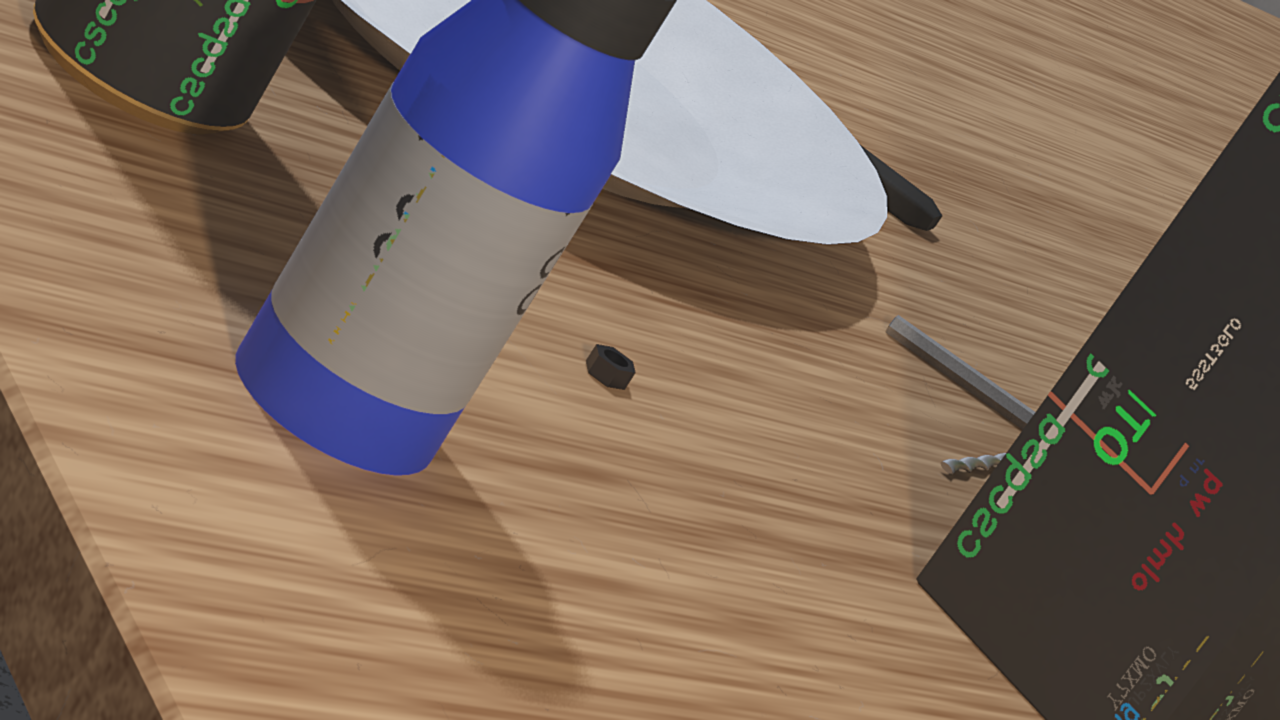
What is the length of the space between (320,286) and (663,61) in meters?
0.339

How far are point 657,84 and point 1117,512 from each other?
27.7 centimetres

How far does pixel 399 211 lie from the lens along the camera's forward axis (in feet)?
1.679

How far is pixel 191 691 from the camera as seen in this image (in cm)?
43.7

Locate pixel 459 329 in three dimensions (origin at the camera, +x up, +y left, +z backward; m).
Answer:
(0.006, 0.033, -0.521)

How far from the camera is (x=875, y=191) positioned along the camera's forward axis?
0.803 m

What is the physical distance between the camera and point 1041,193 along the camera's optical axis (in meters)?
0.992

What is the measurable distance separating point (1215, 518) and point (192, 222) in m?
0.219

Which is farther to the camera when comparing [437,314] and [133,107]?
[133,107]

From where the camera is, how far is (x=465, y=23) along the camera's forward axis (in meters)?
0.510

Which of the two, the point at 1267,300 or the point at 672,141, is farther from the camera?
the point at 672,141

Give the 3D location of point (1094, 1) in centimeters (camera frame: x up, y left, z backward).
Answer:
(17.3, -21.9, -136.6)

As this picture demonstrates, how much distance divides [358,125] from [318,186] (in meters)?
0.049

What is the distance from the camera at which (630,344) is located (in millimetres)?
659

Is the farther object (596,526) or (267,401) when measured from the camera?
(596,526)

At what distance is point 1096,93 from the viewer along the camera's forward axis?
1187 mm

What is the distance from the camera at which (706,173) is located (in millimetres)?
786
